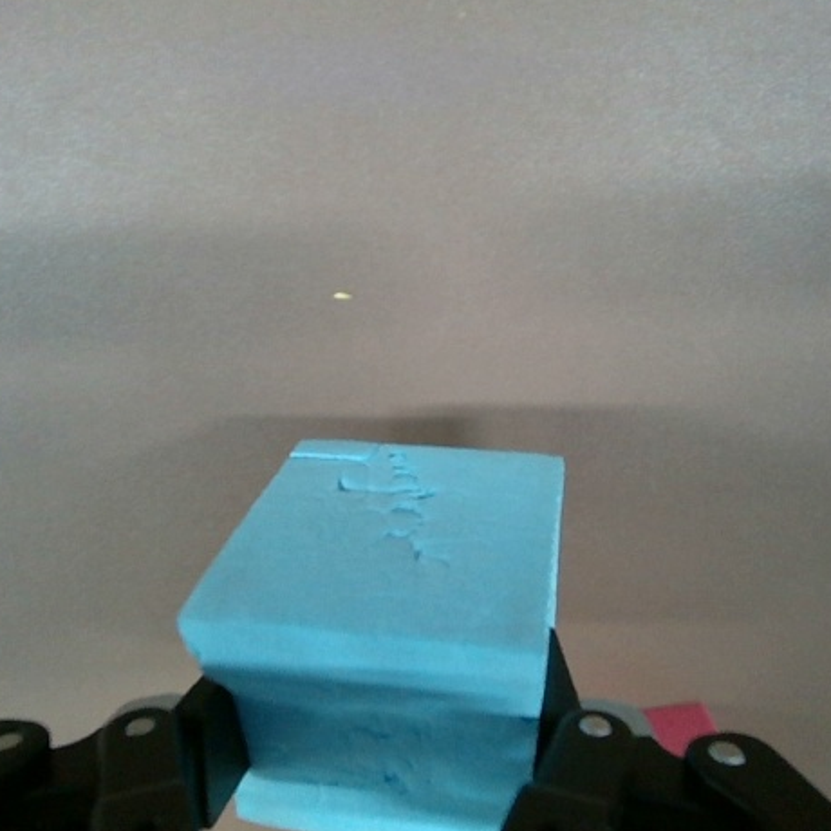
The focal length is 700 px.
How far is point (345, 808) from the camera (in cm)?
12.9
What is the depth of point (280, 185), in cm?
18.7
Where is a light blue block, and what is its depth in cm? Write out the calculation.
Location: (373, 616)
Edge pixels: (178, 629), (546, 654)
Size in pixels = sqrt((546 - 178)**2 + (654 - 629)**2) = 369 px
Physical size ~ 6.0 cm
Depth = focal length * physical size / size in pixels = 700 * 6.0 / 369 = 11.4 cm
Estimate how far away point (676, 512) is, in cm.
21.3
